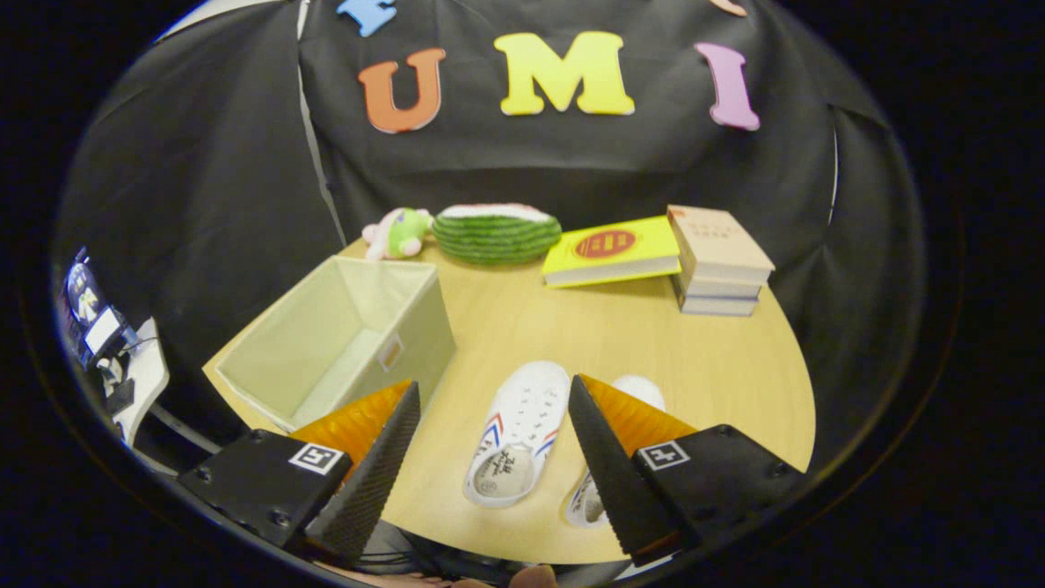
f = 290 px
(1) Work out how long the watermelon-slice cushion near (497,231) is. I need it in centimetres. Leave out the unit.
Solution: 28.7
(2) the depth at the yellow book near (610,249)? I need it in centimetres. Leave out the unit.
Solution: 55.1
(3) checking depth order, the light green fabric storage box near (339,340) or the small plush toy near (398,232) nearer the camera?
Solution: light green fabric storage box
